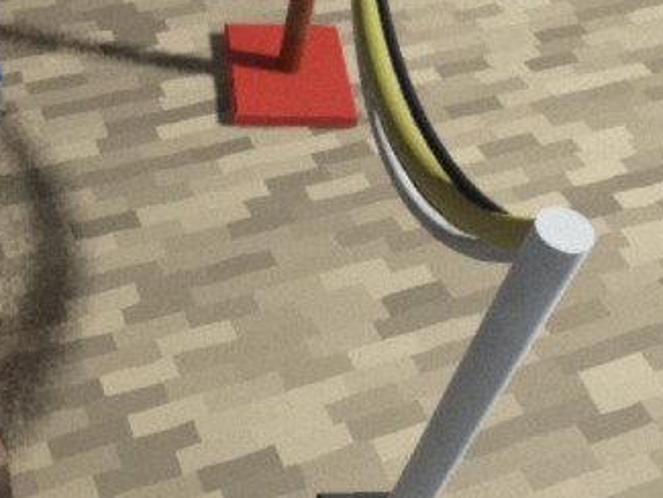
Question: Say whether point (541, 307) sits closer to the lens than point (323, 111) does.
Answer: Yes.

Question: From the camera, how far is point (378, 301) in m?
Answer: I'd estimate 0.665 m.

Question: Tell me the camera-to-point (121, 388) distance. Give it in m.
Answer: About 0.591 m.

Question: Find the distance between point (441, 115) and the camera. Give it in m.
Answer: The depth is 0.781 m.

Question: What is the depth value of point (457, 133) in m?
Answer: Depth: 0.772 m.

